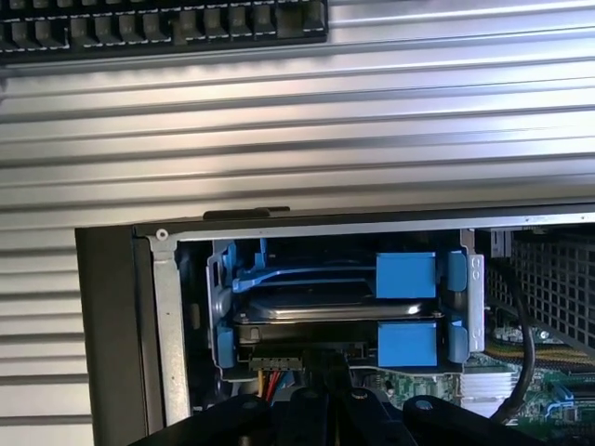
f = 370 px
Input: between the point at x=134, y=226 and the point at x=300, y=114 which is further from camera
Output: the point at x=300, y=114
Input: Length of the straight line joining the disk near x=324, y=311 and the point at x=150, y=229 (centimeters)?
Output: about 8.7 cm
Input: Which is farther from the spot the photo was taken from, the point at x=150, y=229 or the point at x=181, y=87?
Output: the point at x=181, y=87
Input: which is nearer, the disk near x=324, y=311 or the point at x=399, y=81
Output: the disk near x=324, y=311
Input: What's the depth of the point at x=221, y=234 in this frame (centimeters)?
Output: about 15.2 cm
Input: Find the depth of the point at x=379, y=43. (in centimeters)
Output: about 31.2 cm
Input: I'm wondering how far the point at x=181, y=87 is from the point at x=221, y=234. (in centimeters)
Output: about 22.3 cm
